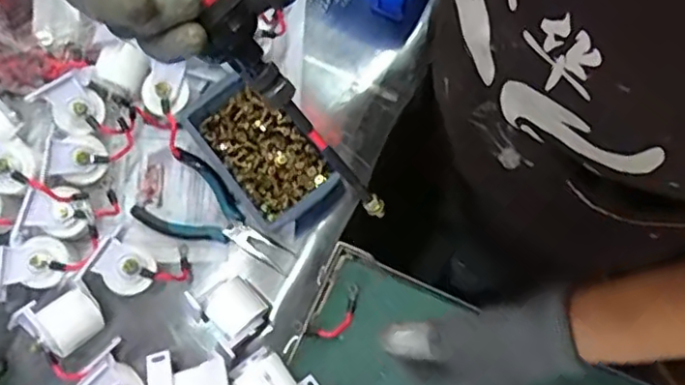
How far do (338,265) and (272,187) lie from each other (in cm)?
9.8

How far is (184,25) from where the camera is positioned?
0.29m

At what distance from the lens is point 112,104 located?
1.960ft

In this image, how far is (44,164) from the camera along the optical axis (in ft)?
1.79

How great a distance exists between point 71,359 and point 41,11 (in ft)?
1.17

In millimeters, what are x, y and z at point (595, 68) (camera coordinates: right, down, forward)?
(103, -51, 251)

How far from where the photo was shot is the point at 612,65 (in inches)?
9.57

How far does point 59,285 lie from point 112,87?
7.48 inches

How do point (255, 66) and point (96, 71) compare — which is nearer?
point (255, 66)

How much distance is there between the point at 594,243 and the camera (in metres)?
0.60

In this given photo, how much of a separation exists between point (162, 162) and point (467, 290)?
78.3 centimetres

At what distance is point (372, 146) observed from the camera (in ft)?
2.06

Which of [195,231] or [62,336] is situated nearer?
[62,336]

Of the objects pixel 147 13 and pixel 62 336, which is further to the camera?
pixel 62 336

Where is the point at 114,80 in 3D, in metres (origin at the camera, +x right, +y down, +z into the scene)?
(-0.215, -0.106, 0.583)

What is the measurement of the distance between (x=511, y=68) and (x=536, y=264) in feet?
1.13

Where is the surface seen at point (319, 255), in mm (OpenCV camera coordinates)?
(-22, 61, 598)

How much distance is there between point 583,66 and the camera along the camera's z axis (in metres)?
0.26

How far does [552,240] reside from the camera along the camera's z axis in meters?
0.61

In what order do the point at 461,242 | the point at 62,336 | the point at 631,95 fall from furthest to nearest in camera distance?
1. the point at 461,242
2. the point at 62,336
3. the point at 631,95

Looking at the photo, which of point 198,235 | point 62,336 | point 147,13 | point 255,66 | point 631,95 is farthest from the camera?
point 198,235

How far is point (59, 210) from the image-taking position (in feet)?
1.82

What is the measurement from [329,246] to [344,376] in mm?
122
